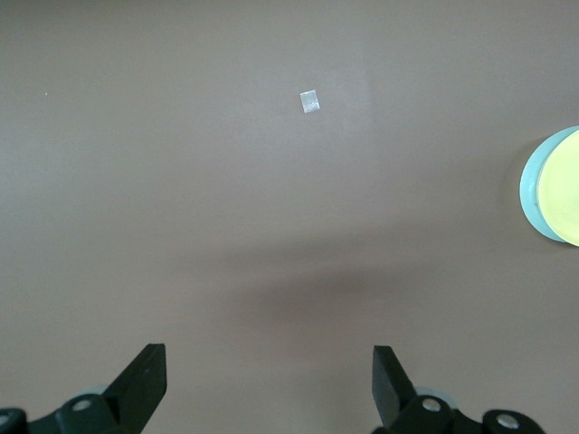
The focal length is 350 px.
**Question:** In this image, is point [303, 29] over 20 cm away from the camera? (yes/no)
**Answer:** Yes

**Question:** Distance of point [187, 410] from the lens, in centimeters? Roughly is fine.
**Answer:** About 63 cm from the camera.

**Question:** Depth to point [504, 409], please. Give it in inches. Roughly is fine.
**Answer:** Close to 24 in.

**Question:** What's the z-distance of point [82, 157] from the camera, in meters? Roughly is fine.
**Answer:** The depth is 0.57 m.

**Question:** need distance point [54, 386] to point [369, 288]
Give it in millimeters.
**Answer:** Close to 597 mm.

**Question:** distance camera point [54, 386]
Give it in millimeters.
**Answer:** It's about 636 mm away.

